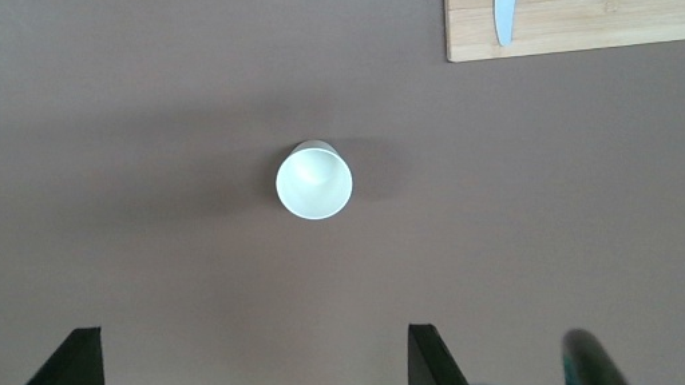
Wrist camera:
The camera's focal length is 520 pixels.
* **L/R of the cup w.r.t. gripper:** Right
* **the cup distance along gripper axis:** 428 mm
